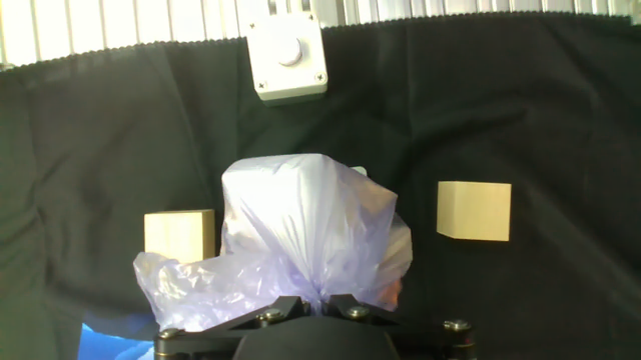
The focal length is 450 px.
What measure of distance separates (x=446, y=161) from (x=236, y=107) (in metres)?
0.251

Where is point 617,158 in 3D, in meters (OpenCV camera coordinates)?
(0.344, -0.020, 0.532)

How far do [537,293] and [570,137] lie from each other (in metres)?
0.186

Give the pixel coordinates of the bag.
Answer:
(304,235)

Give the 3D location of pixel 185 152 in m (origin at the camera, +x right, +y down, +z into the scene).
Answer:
(-0.159, -0.027, 0.522)

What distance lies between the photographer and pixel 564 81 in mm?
531

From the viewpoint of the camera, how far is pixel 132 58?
1.718 ft

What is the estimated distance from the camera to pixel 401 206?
527 millimetres

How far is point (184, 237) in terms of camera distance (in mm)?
468

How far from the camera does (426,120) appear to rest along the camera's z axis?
52.7 cm

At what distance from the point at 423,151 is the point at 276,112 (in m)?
0.176

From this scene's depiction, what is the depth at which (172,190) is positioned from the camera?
521mm

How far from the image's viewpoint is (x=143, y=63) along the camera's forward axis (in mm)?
523

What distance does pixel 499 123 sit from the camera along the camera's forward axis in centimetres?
52.8

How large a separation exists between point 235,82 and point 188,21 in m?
0.091
